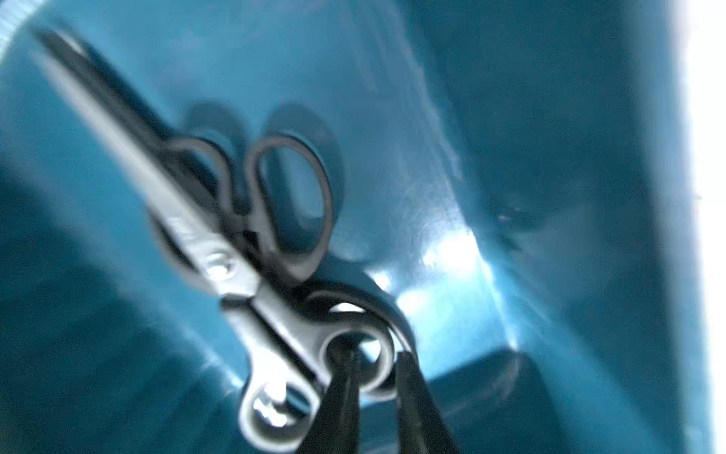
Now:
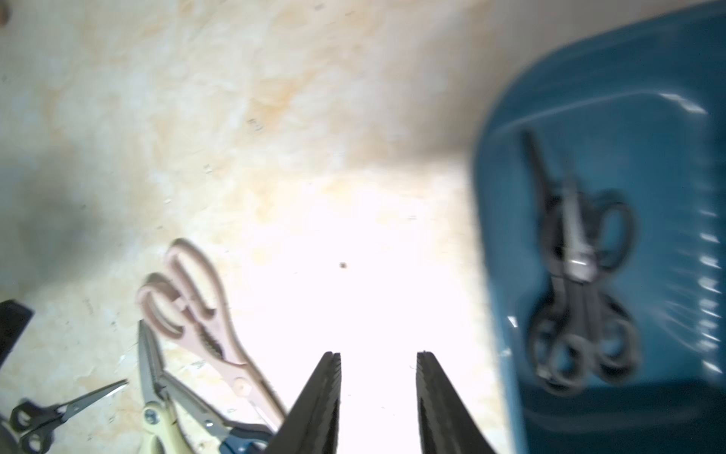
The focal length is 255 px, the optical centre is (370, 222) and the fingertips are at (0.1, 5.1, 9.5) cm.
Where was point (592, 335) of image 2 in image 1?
[310, 373]
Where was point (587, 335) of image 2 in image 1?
[303, 376]
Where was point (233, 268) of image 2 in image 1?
out of view
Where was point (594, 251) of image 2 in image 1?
[242, 243]
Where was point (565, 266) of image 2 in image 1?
[212, 282]
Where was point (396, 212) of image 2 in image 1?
out of view
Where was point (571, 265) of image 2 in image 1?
[214, 284]
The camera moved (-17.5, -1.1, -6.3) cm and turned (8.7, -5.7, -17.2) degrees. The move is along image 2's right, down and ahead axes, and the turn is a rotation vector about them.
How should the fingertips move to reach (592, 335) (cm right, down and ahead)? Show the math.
Match in image 1: (310, 373)
Lens distortion: small
Without the rotation = (310, 373) rotated by (-8.7, 5.7, 17.2) degrees = (281, 401)
Disparity in x = 281 − 592 = -311 px
Pixels from centre = 281 − 370 = -89 px
Depth = (focal length × move right − pixels from centre × move ahead) ÷ disparity = (255 × (-17.5) − (-89) × (-6.3)) ÷ (-311) = (-4462.5 − 560.7) ÷ (-311) = -5023.2 ÷ (-311) = 16.2 cm
Right of the camera ≈ 14.1 cm
Down from the camera ≈ 6.7 cm
From the fingertips = (right, down, depth) − fingertips = (14.1, 6.7, 16.2) − (0.1, 5.1, 9.5) = (14.0, 1.6, 6.7) cm
Is that point where the fingertips would close? no
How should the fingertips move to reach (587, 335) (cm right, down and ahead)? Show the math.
Match in image 1: (303, 376)
Lens distortion: small
Without the rotation = (303, 376) rotated by (-8.7, 5.7, 17.2) degrees = (273, 402)
Disparity in x = 273 − 587 = -314 px
Pixels from centre = 273 − 370 = -97 px
Depth = (focal length × move right − pixels from centre × move ahead) ÷ disparity = (255 × (-17.5) − (-97) × (-6.3)) ÷ (-314) = (-4462.5 − 611.1) ÷ (-314) = -5073.6 ÷ (-314) = 16.2 cm
Right of the camera ≈ 13.8 cm
Down from the camera ≈ 6.7 cm
From the fingertips = (right, down, depth) − fingertips = (13.8, 6.7, 16.2) − (0.1, 5.1, 9.5) = (13.7, 1.6, 6.7) cm
Is that point where the fingertips would close? no
